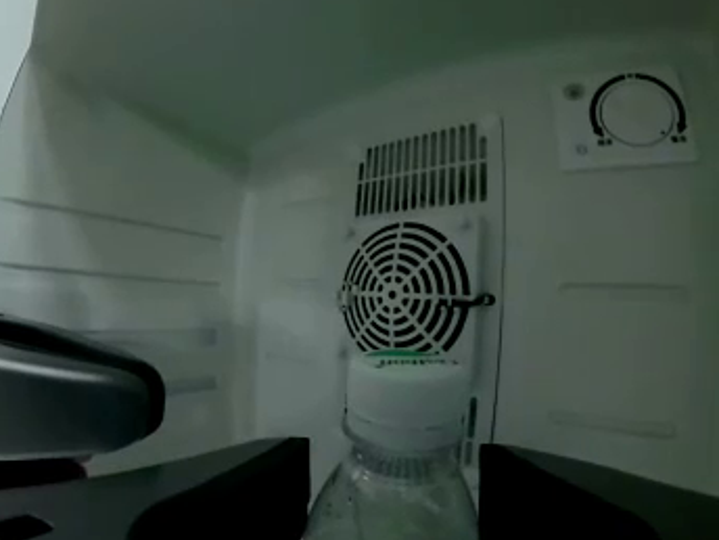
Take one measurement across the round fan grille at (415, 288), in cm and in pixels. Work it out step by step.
Real size ≈ 7.4 cm
Edge pixels: (352, 336), (461, 254)
Size in the image = sqrt((461 - 352)^2 + (336 - 254)^2) = 136 px
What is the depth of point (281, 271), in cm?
22.3
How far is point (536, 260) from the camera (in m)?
0.135
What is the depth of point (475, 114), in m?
0.155
